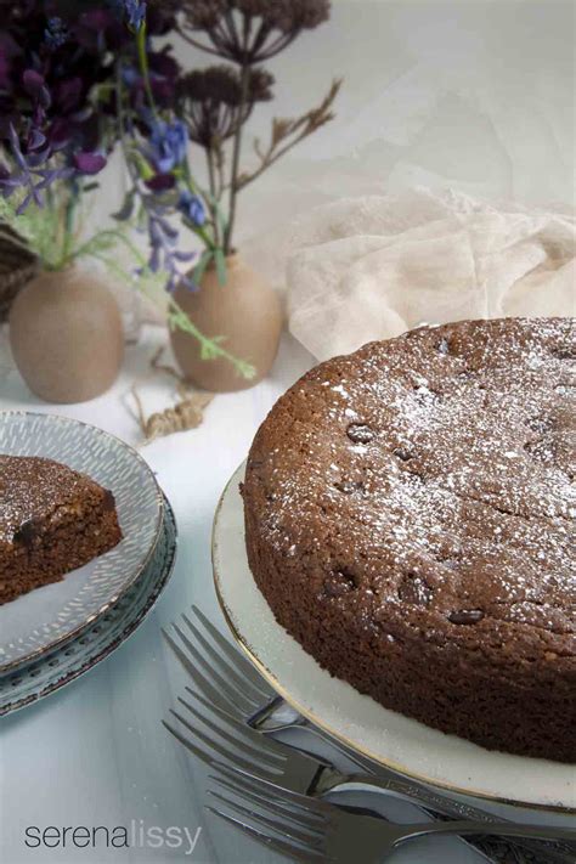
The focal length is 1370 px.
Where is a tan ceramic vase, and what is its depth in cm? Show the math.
Location: (232, 322)
Opposite edges: (212, 391), (246, 264)
Apparent size = sqrt((246 - 212)**2 + (391 - 264)**2) = 131 px
Physical size ~ 8.7 cm
Distance from the camera = focal length * physical size / apparent size = 1370 * 8.7 / 131 = 91.0 cm
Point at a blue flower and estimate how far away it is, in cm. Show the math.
Location: (168, 145)
Opposite edges: (164, 173), (173, 120)
Apparent size = sqrt((173 - 164)**2 + (173 - 120)**2) = 54 px
Physical size ~ 3.3 cm
Distance from the camera = focal length * physical size / apparent size = 1370 * 3.3 / 54 = 83.7 cm
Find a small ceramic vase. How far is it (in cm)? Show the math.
Location: (67, 336)
Opposite edges: (57, 271), (75, 401)
Apparent size = sqrt((75 - 57)**2 + (401 - 271)**2) = 131 px
Physical size ~ 8.6 cm
Distance from the camera = focal length * physical size / apparent size = 1370 * 8.6 / 131 = 89.9 cm
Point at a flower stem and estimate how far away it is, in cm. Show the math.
Location: (236, 159)
Opposite edges: (226, 254), (246, 65)
Apparent size = sqrt((246 - 226)**2 + (254 - 65)**2) = 190 px
Physical size ~ 11.9 cm
Distance from the camera = focal length * physical size / apparent size = 1370 * 11.9 / 190 = 85.8 cm
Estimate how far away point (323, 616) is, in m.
0.631
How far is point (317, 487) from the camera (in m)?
0.667
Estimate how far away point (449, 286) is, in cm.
91.3
